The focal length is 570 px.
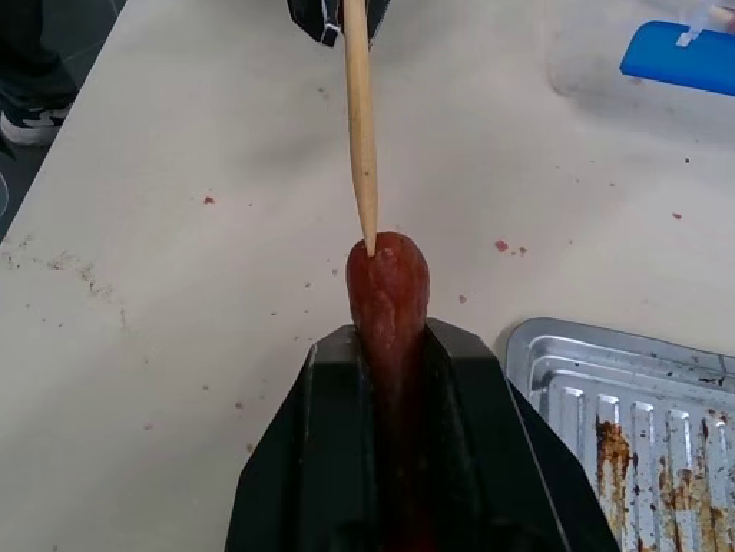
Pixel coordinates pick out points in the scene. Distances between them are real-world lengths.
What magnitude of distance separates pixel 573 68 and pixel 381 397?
0.735 ft

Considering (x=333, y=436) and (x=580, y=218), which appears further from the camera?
(x=580, y=218)

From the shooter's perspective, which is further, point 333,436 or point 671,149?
point 671,149

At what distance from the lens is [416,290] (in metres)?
0.087

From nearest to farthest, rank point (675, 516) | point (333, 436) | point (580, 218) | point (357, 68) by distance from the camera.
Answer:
point (333, 436) < point (357, 68) < point (675, 516) < point (580, 218)

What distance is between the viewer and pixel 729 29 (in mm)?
202

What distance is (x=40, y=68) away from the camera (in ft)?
3.215

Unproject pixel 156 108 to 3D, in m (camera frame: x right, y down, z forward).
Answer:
(-0.083, -0.066, 0.224)

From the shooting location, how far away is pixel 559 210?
0.707ft

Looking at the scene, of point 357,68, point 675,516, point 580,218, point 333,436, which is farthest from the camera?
point 580,218

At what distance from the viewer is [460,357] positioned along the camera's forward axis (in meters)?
0.076

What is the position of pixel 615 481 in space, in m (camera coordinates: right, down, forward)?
(0.073, 0.061, 0.165)

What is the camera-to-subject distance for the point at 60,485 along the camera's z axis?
152 mm

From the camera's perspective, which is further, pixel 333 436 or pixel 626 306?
pixel 626 306

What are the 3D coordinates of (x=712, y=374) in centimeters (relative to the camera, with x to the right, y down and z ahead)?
(11.1, 3.2, 18.0)

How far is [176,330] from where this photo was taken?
0.585 feet

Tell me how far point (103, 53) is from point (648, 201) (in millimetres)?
231

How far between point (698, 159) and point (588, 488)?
0.217m

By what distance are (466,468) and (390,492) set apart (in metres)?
0.021

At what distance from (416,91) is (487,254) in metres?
0.083

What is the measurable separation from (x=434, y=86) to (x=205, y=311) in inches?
5.36

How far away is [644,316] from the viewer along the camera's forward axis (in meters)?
0.195

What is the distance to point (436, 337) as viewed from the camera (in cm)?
8.4
